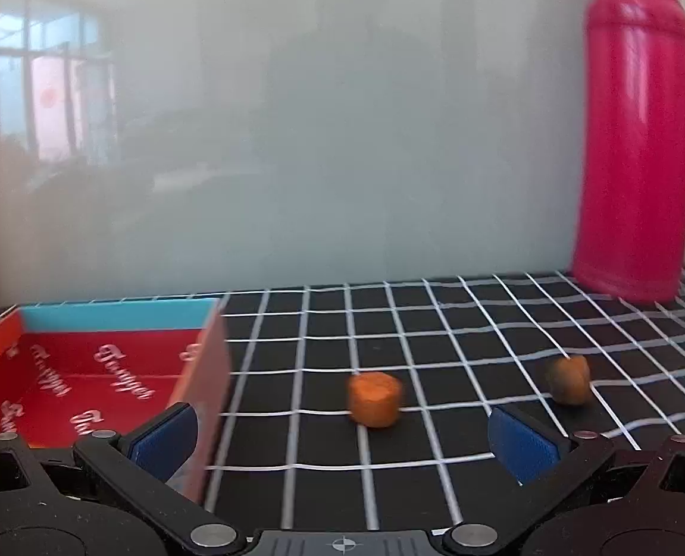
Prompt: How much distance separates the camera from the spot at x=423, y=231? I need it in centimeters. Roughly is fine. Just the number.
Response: 47

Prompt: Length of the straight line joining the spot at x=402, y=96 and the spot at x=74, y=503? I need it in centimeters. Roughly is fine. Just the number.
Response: 44

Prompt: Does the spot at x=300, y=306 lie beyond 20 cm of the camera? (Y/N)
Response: Y

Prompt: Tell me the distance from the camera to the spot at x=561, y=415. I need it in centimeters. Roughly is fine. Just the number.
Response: 24

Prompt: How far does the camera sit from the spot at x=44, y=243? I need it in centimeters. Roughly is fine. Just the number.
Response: 45

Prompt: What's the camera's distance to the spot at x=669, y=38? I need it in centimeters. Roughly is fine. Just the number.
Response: 29

